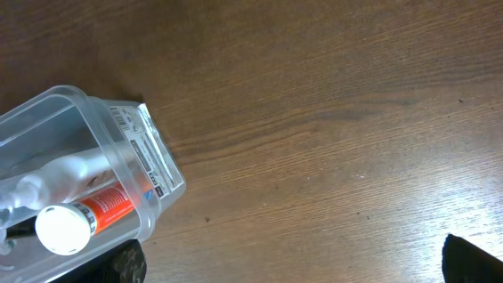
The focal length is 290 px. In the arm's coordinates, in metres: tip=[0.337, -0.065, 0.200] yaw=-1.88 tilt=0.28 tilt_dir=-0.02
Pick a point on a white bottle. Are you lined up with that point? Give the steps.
White bottle: pixel (74, 174)
Where the gripper would land: (300, 151)
Offset right in the image ≈ -0.170 m
Offset up in the image ≈ -0.005 m
Image right, in the arm's axes = (cos(yaw), sin(yaw)) = (cos(-1.88), sin(-1.88)) = (-0.304, -0.953)
Image up, in the arm's axes = (-sin(yaw), cos(yaw)) = (0.953, -0.304)
Move = offset right · image right + offset up · image up = -0.170 · (-0.304, -0.953) + (-0.005) · (0.953, -0.304) = (0.047, 0.164) m
Target = tip + move = (0.337, -0.065) + (0.047, 0.164) = (0.384, 0.099) m
Distance to move = √(0.047² + 0.164²) = 0.171 m
Lined up (within 0.02 m)? 0.171 ≥ 0.02, so no
